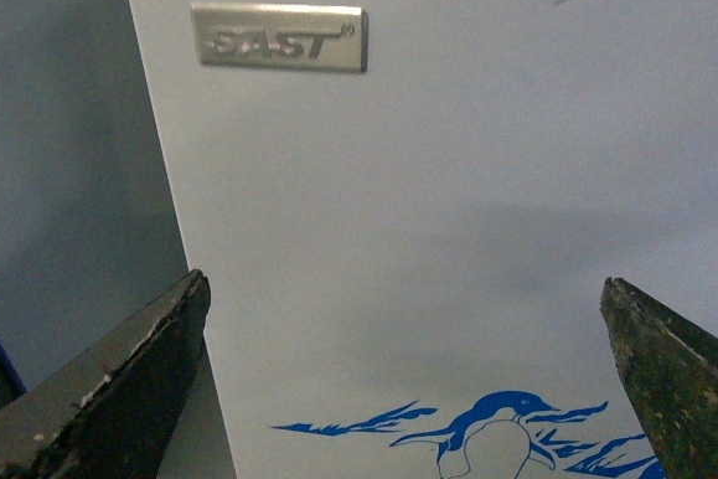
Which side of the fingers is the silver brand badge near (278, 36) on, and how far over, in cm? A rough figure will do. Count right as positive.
-4
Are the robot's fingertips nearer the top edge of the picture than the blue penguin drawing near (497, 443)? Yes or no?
yes
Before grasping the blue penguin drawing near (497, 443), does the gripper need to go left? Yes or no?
no
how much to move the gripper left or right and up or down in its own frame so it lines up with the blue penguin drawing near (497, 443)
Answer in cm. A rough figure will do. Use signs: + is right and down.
7, 20
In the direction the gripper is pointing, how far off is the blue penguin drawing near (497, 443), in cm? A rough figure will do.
10
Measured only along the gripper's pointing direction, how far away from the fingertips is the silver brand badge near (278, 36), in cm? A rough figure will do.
12
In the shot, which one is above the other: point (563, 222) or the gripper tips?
point (563, 222)
